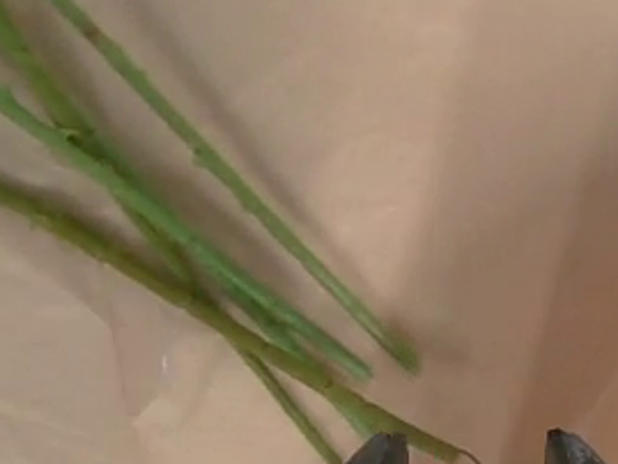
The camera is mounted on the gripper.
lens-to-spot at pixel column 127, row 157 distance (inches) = 11.0
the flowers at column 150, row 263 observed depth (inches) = 11.1
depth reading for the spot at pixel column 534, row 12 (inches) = 11.1
